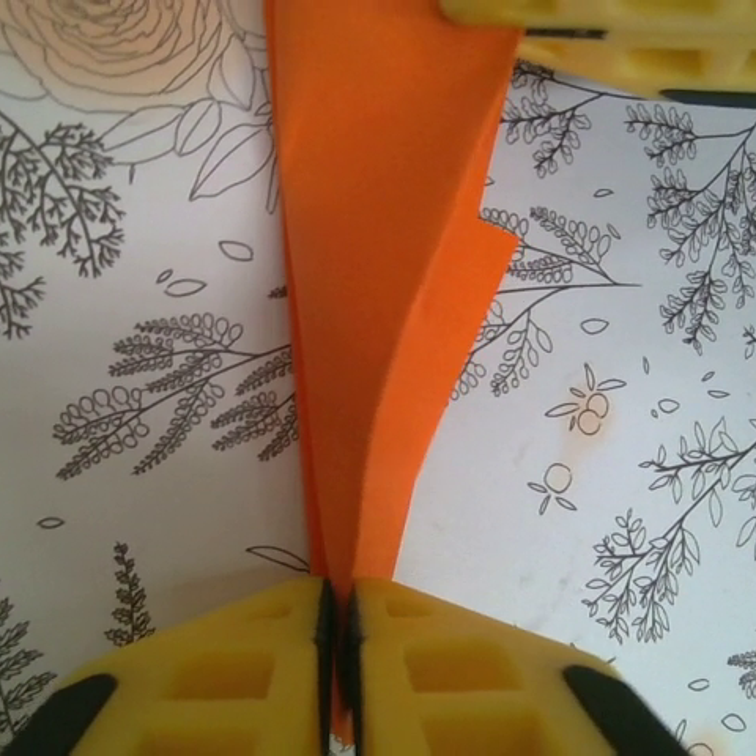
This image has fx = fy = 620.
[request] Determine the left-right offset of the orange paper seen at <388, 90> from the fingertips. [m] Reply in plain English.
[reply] 0.008 meters to the right, more or less.
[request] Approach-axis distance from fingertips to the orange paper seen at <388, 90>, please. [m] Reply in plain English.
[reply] About 0.039 meters, forward only.
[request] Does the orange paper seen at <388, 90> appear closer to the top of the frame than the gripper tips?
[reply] Yes.
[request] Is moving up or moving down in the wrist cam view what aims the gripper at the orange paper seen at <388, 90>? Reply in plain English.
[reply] Move the hand up.
